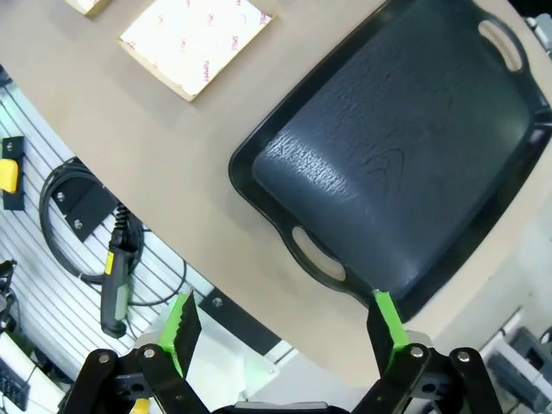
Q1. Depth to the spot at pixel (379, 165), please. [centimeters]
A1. About 33.8 centimeters.

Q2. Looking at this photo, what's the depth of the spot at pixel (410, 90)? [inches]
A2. I'd estimate 12.7 inches.

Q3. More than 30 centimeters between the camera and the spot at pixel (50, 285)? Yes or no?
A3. Yes

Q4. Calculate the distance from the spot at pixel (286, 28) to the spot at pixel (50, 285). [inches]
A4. Roughly 24.8 inches in a straight line.

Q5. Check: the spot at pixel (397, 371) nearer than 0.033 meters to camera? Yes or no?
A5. No

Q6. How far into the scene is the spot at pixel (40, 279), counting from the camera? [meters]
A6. That's 0.512 meters.

